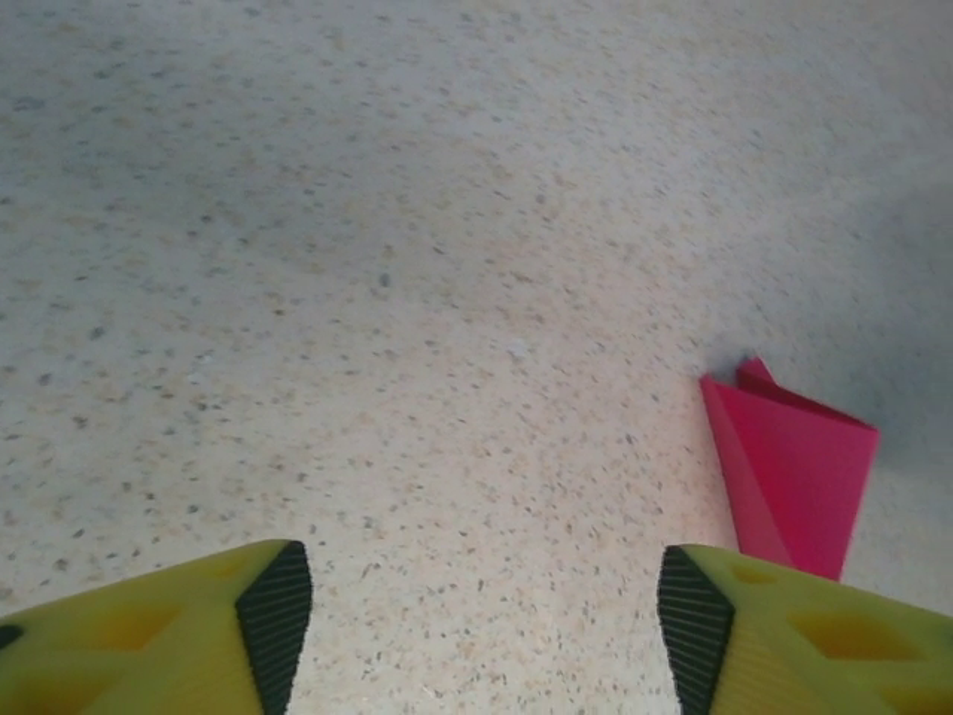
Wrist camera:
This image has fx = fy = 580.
gap between jaw tips and the magenta plane in cm? -> 22.5
